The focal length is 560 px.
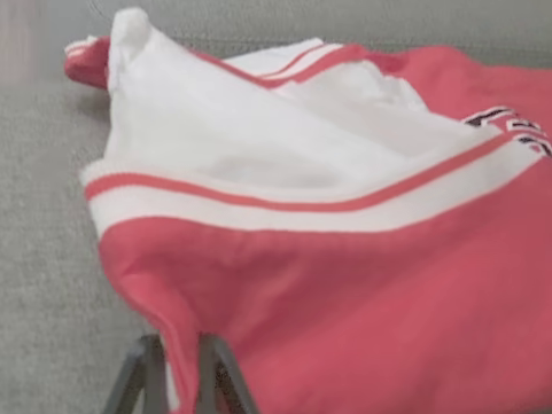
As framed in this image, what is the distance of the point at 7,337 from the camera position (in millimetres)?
120

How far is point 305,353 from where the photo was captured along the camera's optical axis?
11.6 centimetres

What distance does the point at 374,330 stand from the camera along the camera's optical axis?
0.123m

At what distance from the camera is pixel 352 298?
12.7 cm

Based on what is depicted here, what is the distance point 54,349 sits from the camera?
12.1 centimetres

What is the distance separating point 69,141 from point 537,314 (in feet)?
0.522

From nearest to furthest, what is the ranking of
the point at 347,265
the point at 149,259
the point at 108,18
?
the point at 149,259, the point at 347,265, the point at 108,18

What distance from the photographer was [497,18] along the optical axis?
1.837ft

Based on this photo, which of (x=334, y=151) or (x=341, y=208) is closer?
(x=341, y=208)

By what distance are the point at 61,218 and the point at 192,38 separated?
31.1cm

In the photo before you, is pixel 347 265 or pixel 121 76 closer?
pixel 347 265

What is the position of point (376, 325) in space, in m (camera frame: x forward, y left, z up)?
(0.124, -0.022, -0.026)

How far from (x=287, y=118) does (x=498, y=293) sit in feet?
0.244

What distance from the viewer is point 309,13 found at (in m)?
0.491

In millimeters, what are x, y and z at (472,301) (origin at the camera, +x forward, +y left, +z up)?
(134, -44, -22)

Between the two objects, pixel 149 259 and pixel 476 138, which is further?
pixel 476 138

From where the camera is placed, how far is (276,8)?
1.585 feet

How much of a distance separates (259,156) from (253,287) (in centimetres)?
5.4

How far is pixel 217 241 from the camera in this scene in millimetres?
110

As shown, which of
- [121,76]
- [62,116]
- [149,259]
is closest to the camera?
[149,259]

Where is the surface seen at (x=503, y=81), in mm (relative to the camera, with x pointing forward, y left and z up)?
(323, -114, 62)

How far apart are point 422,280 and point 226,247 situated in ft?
0.169

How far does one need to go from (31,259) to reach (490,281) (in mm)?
116
